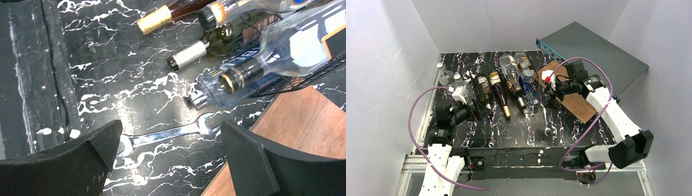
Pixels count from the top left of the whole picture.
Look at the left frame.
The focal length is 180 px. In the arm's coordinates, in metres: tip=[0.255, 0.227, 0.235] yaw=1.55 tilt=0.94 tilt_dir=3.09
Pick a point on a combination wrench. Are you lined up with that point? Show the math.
Combination wrench: pixel (163, 137)
Going straight down, the gripper lands at: (166, 116)
Error right in the picture ≈ -0.007 m
Error up in the picture ≈ -0.042 m
Picture right, in the arm's axes = (cos(yaw), sin(yaw)) = (cos(1.55), sin(1.55)) = (0.021, 1.000)
Picture up, in the arm's axes = (-sin(yaw), cos(yaw)) = (-1.000, 0.021)
Move = error right × picture right + error up × picture up = -0.007 × (0.021, 1.000) + (-0.042) × (-1.000, 0.021) = (0.042, -0.008) m
Goal = tip + move = (0.255, 0.227) + (0.042, -0.008) = (0.297, 0.219) m
Distance to move = √(0.042² + (-0.008)²) = 0.043 m
Lined up (within 0.02 m)? 0.043 ≥ 0.02, so no
